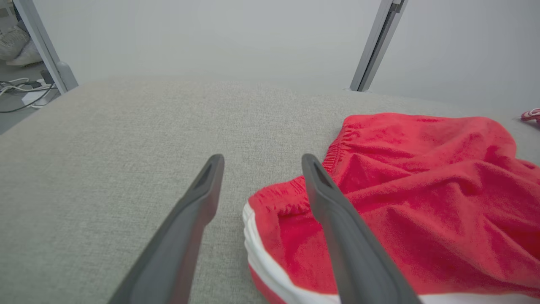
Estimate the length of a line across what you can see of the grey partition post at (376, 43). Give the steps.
Actual span ≈ 6.2 cm
Edge pixels: (367, 39), (386, 48)
Span in pixels = √((386 - 367)² + (48 - 39)²) = 21 px
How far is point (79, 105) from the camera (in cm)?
28.3
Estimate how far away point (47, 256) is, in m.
0.137
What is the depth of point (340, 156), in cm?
20.1
